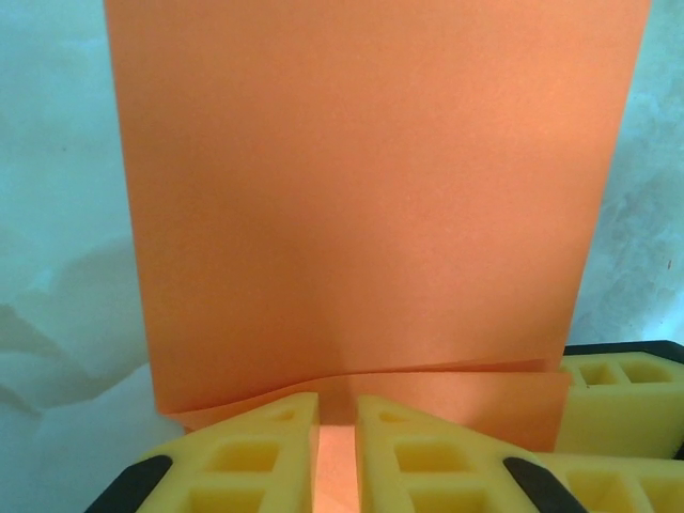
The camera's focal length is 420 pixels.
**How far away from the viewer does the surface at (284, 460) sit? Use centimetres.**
6.4 cm

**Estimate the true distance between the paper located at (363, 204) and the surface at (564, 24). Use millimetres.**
69 mm

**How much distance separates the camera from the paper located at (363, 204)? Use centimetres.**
8.1 cm

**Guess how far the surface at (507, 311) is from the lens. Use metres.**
0.112 m

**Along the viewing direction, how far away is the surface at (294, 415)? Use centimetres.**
7.9 cm

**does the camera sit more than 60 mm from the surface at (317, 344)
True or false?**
true

